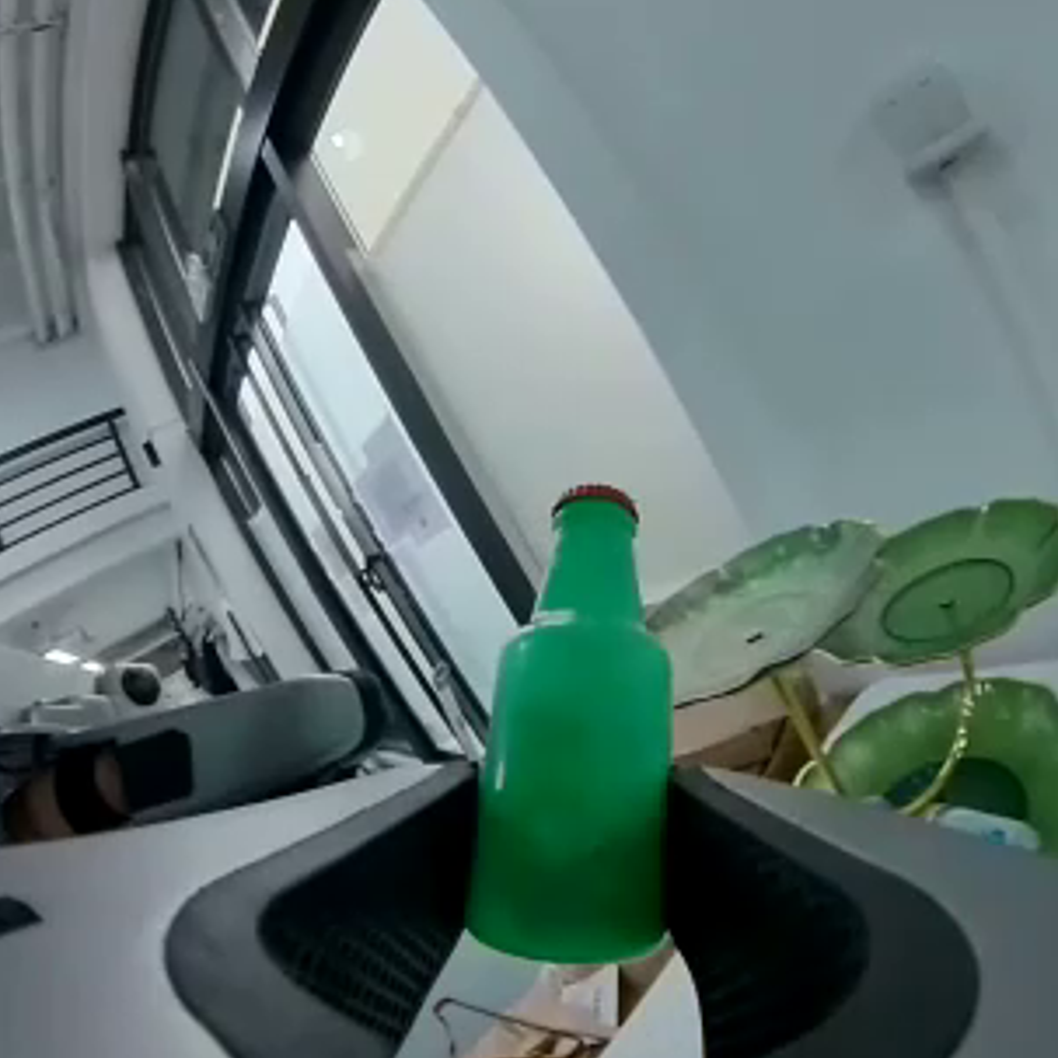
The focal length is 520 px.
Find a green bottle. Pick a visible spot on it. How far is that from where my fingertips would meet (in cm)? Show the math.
Where the fingertips would meet: at (542, 765), depth ≈ 10.7 cm
Green bottle: at (577, 735), depth ≈ 8.9 cm
Forward = object depth − fingertip depth = 8.9 − 10.7 = -1.8 cm
Right of the fingertips ≈ 0.7 cm
Down from the fingertips ≈ -1.4 cm
Distance = √(forward² + right² + down²) = √((-1.8)² + 0.7² + (-1.4)²) = 2.4 cm
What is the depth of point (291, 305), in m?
1.820
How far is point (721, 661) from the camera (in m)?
0.277
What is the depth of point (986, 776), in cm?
32.7
